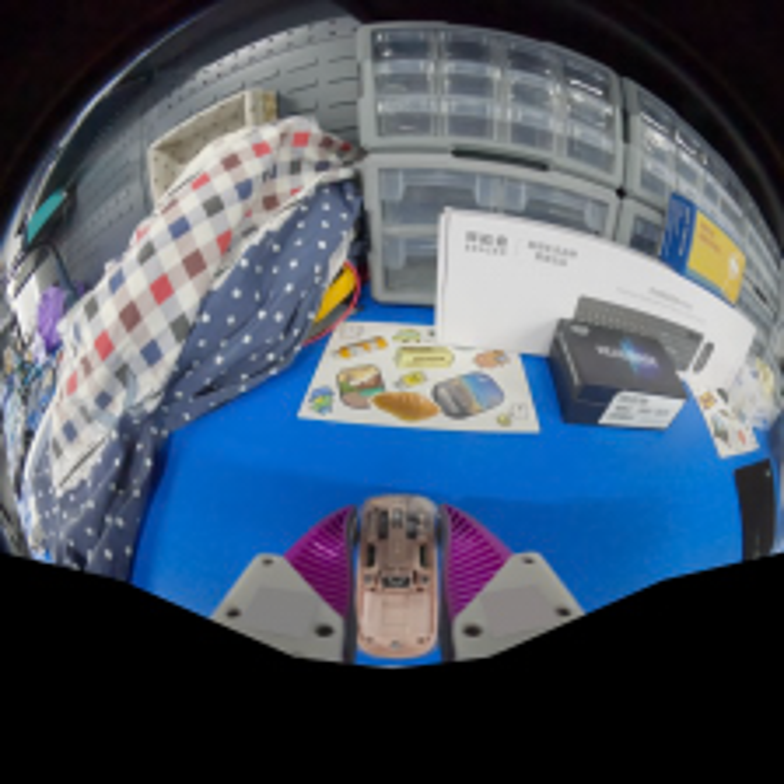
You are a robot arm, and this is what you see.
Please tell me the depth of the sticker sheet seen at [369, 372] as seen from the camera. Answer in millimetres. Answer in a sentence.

The depth is 301 millimeters.

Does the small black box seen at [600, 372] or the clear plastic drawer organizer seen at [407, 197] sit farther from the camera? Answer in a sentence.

The clear plastic drawer organizer is further away.

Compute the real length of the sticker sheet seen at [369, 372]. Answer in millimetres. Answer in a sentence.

I'd guess 211 millimeters.

